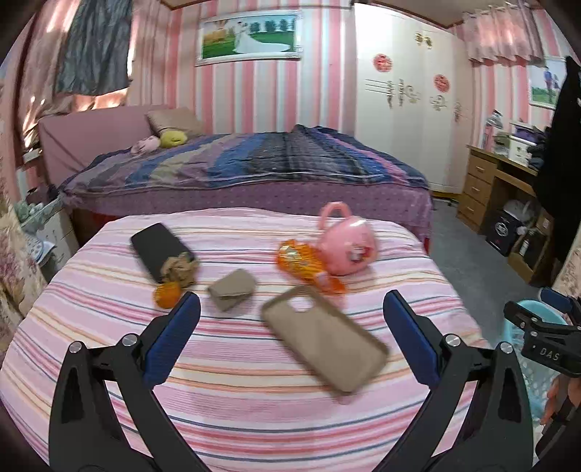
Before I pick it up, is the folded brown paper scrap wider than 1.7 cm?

Yep

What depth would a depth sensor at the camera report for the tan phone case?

22.1 cm

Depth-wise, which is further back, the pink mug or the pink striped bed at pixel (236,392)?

The pink mug

